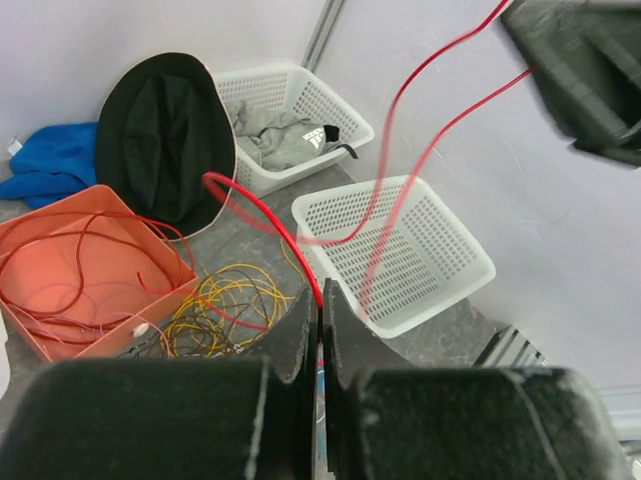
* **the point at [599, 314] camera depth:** 69.9 centimeters
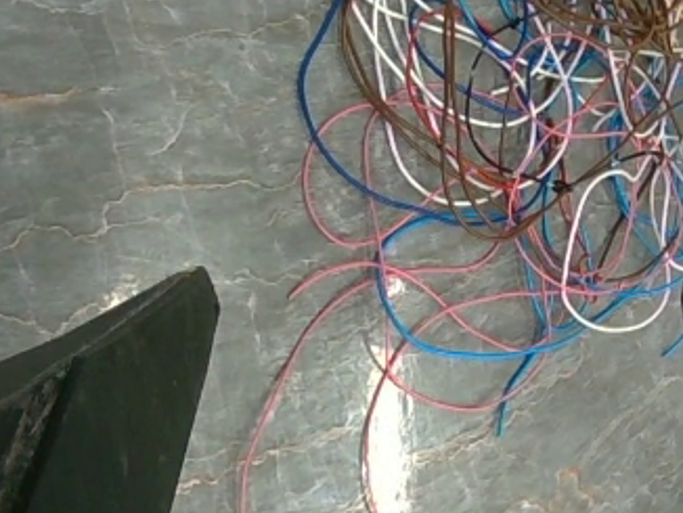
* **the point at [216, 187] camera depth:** 27.4 centimeters
